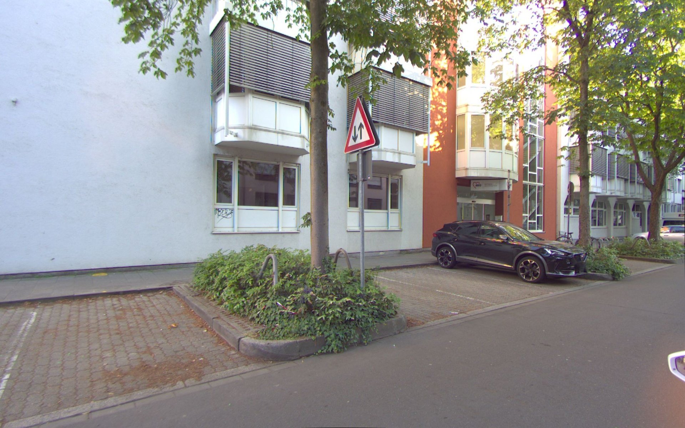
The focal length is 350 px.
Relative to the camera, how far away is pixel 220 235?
9.91 metres

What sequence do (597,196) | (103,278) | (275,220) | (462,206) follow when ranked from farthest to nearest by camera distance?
(597,196) → (462,206) → (275,220) → (103,278)

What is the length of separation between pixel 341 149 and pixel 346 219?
7.46 metres

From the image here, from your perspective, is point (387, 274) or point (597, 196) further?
point (597, 196)

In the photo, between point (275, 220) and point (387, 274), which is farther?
point (275, 220)

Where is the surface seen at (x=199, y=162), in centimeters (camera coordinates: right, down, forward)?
(-396, -140, 953)

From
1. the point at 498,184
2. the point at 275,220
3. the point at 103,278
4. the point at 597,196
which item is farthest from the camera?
the point at 597,196

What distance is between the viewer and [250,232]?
1046cm

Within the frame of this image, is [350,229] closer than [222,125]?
No

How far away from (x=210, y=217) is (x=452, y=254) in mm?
7365

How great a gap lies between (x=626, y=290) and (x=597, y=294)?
3.86ft

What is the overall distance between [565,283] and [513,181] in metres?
12.5

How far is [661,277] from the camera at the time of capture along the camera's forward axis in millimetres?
9742

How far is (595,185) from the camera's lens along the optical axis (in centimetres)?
2375

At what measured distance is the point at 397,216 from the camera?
1423 cm

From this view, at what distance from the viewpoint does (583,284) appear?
868 centimetres

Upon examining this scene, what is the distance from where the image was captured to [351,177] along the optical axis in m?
17.7

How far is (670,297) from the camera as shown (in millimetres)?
6976

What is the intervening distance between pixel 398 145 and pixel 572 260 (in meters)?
6.31

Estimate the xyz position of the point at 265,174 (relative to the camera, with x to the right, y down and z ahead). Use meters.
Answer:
(-3.16, -1.63, 13.97)

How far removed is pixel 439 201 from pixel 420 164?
2129mm

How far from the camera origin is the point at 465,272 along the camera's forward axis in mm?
10032

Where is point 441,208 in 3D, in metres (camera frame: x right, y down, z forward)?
(4.44, -0.35, 16.18)
